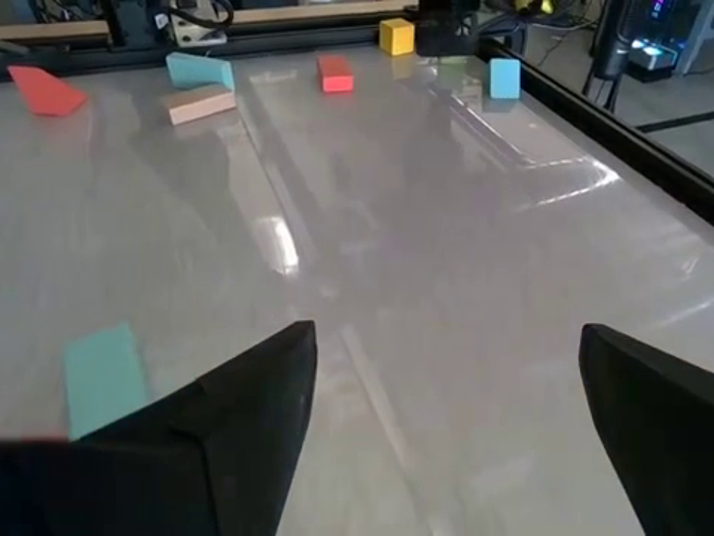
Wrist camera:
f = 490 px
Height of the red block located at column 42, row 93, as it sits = 3.7 centimeters
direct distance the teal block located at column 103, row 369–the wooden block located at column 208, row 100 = 28.7 centimeters
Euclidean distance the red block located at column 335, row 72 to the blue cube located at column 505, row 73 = 17.1 centimeters
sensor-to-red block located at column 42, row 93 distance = 41.2 centimeters
